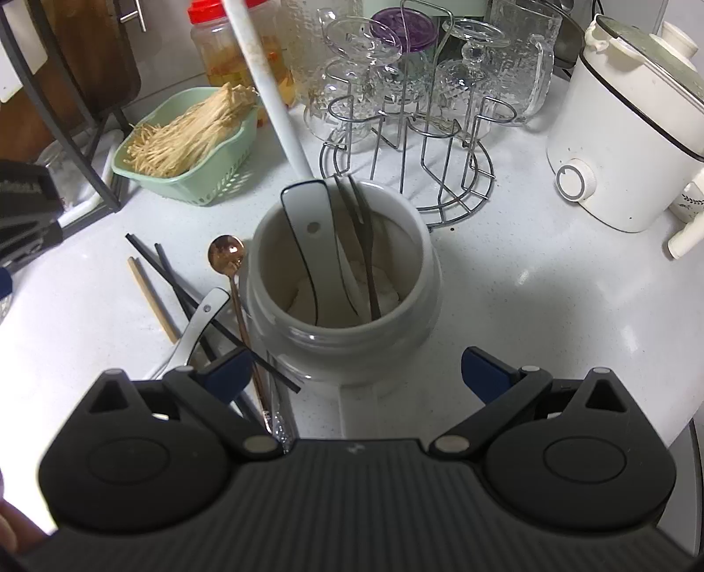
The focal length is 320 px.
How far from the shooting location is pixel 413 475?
0.152 ft

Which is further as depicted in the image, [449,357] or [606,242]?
[606,242]

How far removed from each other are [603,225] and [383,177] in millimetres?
242

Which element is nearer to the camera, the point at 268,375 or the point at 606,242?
the point at 268,375

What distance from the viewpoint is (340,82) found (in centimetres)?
23.7

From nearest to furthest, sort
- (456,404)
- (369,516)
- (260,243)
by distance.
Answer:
1. (369,516)
2. (260,243)
3. (456,404)

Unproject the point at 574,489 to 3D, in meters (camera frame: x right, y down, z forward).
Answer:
(0.037, 0.037, 0.036)

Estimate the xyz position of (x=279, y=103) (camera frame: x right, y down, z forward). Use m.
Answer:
(-0.028, -0.061, 0.105)

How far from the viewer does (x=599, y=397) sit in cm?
6.7

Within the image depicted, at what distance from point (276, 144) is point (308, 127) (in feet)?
0.136

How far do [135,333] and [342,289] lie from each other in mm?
214

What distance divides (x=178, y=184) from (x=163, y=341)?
0.128 m

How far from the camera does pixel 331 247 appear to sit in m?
0.124

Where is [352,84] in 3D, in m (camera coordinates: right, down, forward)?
(-0.003, -0.152, 0.235)

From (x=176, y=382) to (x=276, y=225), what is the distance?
73mm

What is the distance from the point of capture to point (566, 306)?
232mm

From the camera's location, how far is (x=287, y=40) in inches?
11.45

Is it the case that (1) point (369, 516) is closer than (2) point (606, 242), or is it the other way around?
(1) point (369, 516)

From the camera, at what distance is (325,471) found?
0.047 m

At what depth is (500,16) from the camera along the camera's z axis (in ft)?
0.780

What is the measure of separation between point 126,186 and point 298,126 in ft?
0.732

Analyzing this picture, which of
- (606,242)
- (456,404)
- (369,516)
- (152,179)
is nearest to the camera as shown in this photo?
(369,516)

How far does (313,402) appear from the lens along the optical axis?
0.675 feet
